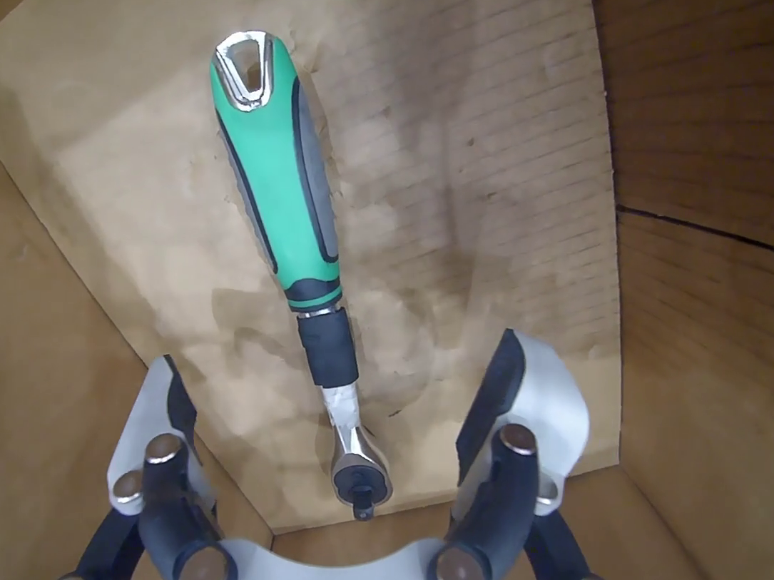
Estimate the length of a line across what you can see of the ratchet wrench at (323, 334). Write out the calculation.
Actual size ≈ 20.9 cm
Endpoints: (241, 31), (372, 513)
Apparent size = √((372 - 241)² + (513 - 31)²) = 499 px
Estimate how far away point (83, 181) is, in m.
0.135
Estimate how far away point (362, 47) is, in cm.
10.8
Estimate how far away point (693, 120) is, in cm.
7.9
